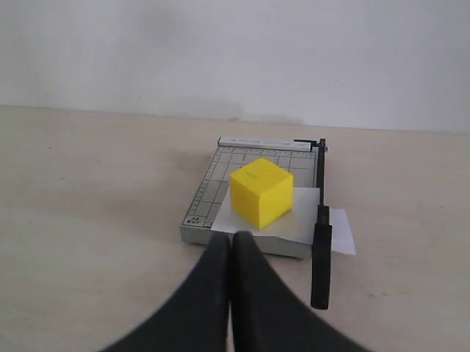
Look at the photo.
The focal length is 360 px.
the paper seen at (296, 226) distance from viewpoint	477 millimeters
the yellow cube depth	457 millimeters
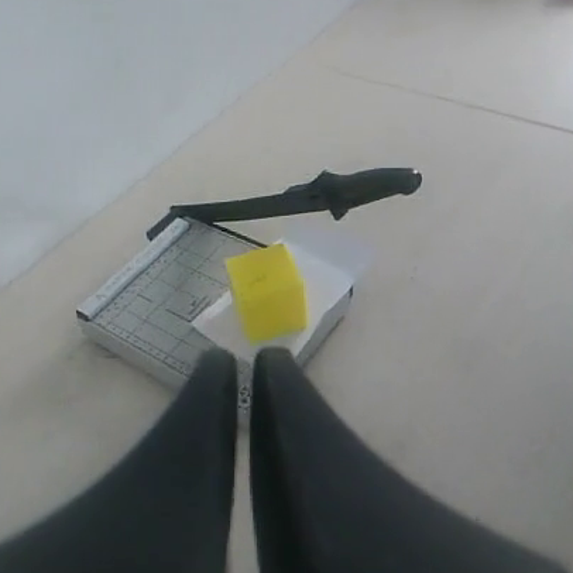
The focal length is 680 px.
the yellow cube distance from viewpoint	626 millimeters
